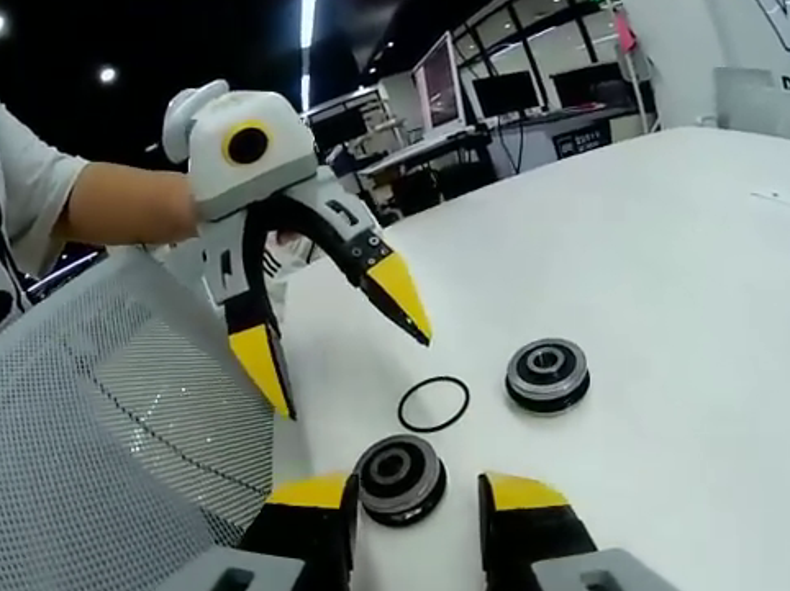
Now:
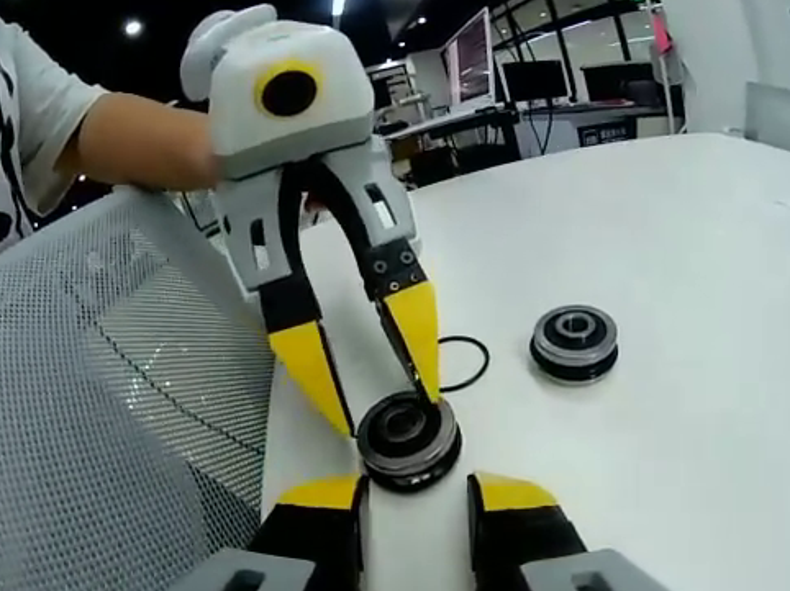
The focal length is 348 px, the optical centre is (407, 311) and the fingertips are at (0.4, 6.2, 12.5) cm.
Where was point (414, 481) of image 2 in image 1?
[407, 516]
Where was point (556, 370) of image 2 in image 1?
[532, 405]
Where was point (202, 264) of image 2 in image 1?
[190, 318]
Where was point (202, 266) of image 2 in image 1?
[190, 319]
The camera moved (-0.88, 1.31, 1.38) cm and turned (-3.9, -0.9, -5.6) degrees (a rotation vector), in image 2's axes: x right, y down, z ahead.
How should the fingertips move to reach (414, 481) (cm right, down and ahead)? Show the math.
Match in image 1: (407, 516)
Lens distortion: too large to triangulate
Depth ~ 12.1 cm
Right of the camera ~ 0.3 cm
Down from the camera ~ 6.4 cm
Offset = (right, down, depth) - fingertips = (0.3, 6.4, 12.1) - (0.4, 6.2, 12.5) = (-0.1, 0.2, -0.4) cm
Between the fingers? yes
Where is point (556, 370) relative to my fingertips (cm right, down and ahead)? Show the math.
Match in image 1: (532, 405)
Lens distortion: too large to triangulate
Depth ~ 14.6 cm
Right of the camera ~ 6.7 cm
Down from the camera ~ 2.7 cm
Offset = (right, down, depth) - fingertips = (6.7, 2.7, 14.6) - (0.4, 6.2, 12.5) = (6.3, -3.5, 2.1) cm
Between the fingers? no
